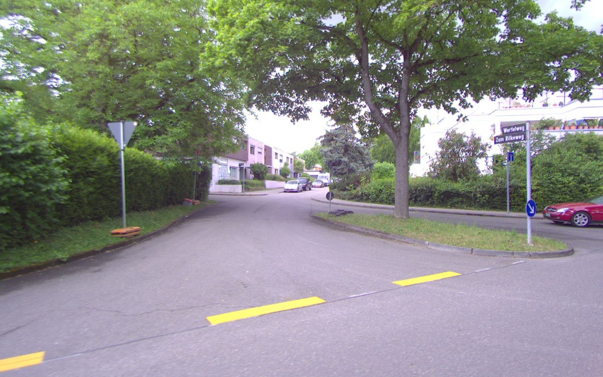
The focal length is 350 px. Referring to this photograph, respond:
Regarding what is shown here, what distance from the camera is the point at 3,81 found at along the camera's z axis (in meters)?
16.3

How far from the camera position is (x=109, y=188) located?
10407 mm

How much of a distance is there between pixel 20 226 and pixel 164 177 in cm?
878

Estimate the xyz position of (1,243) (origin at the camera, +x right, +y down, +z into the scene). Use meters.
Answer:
(-5.55, 0.98, 6.40)

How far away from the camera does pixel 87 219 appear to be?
9454 millimetres

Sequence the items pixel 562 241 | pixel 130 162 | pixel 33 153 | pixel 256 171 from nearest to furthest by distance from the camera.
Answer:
pixel 33 153
pixel 562 241
pixel 130 162
pixel 256 171

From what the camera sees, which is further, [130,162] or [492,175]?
[492,175]

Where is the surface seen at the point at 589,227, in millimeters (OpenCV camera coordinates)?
(10243, 1340, 12555)

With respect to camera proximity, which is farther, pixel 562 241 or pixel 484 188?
pixel 484 188

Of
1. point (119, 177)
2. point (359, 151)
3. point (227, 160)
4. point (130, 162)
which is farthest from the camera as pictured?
point (227, 160)

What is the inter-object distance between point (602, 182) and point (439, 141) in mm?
8363

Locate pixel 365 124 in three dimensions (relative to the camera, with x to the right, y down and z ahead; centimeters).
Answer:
(310, -300, 1698)

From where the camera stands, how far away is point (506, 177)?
63.6ft

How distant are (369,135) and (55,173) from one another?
44.6ft

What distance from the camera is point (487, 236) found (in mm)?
8795

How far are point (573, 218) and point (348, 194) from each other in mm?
13724

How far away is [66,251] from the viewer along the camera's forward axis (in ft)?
23.1

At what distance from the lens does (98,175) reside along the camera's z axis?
9.47 meters

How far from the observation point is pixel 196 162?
20.5 metres

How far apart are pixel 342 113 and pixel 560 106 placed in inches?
966

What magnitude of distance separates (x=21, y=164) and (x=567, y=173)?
22.1 m

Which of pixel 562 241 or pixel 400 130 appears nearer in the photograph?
pixel 562 241

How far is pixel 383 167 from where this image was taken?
40888 mm
